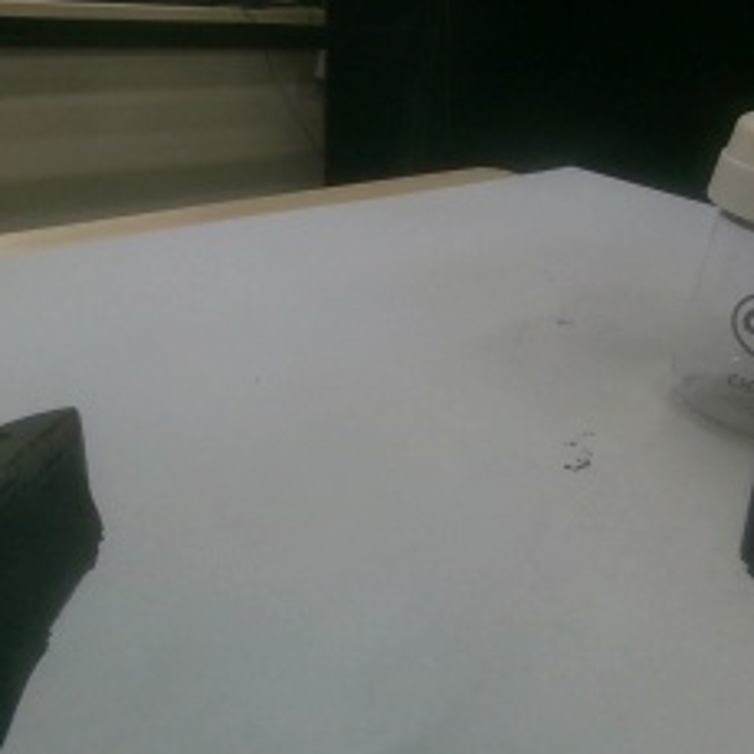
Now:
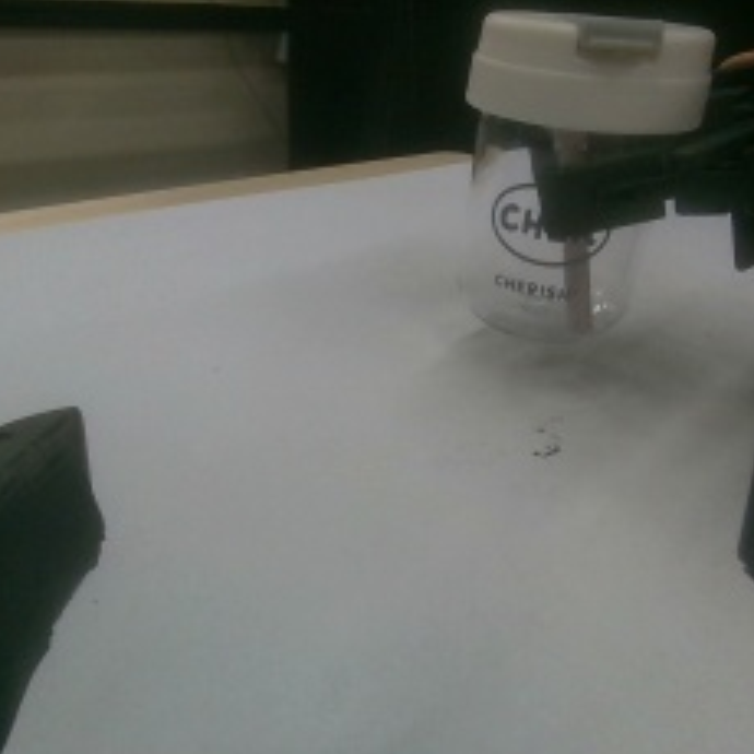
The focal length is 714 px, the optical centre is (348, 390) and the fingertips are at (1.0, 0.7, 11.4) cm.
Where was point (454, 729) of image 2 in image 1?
[477, 728]
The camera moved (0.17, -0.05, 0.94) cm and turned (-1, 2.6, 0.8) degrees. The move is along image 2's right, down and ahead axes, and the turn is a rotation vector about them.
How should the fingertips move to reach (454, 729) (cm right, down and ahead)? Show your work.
Match in image 1: (477, 728)
Lens distortion: small
With the camera's turn undone = (477, 728) rotated by (1, -2.6, -0.8) degrees = (447, 709)
Parallax in y = 709 - 729 = -20 px
Pixels from centre = 709 - 390 = 319 px
Depth = (focal length · move down - pixels from centre · move ahead) / parallax = (714 · (-0.05) - 319 · 0.94) / (-20) = (-35.7 - 299.86) / (-20) = -335.56 / (-20) = 16.8 cm
Right of the camera = (x - centre x) · depth / focal length = (454 - 348) · 16.8 / 714 = 2.5 cm
Down from the camera = (y - centre y) · depth / focal length = (729 - 390) · 16.8 / 714 = 8.0 cm
Offset = (right, down, depth) - fingertips = (2.5, 8.0, 16.8) - (1.0, 0.7, 11.4) = (1.5, 7.3, 5.4) cm
Between the fingers? no
